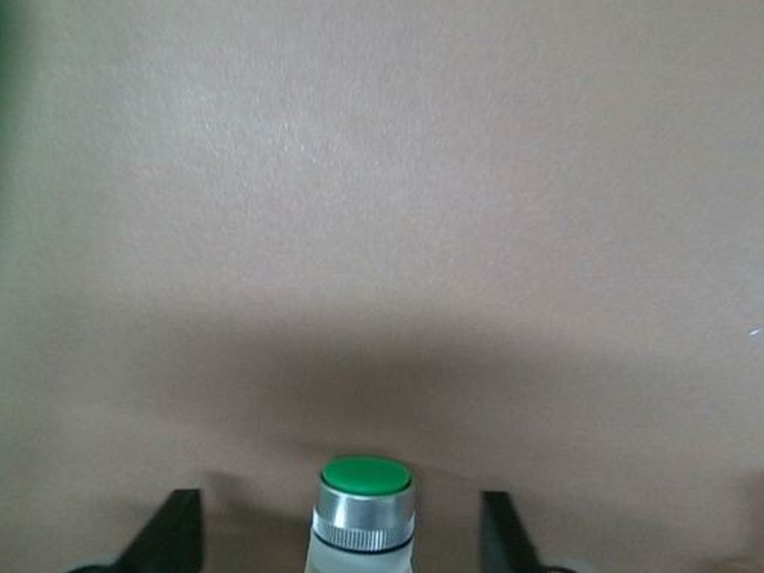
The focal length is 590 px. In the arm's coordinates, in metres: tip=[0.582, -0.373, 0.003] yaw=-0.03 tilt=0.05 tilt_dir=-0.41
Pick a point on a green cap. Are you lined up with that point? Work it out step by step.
Green cap: at (354, 475)
Spot straight below the gripper: (341, 513)
Error right in the picture: about 0.005 m
Error up in the picture: about 0.014 m
Picture right, in the arm's axes = (cos(yaw), sin(yaw)) = (cos(-0.03), sin(-0.03)) = (1.000, -0.030)
Picture up, in the arm's axes = (-sin(yaw), cos(yaw)) = (0.030, 1.000)
Move = error right * picture right + error up * picture up = 0.005 * (1.000, -0.030) + 0.014 * (0.030, 1.000) = (0.005, 0.014) m
New position = tip + move = (0.582, -0.373) + (0.005, 0.014) = (0.587, -0.359) m
Distance to move = sqrt(0.005^2 + 0.014^2) = 0.015 m
Lined up (within 0.02 m)? 0.015 < 0.02, so yes
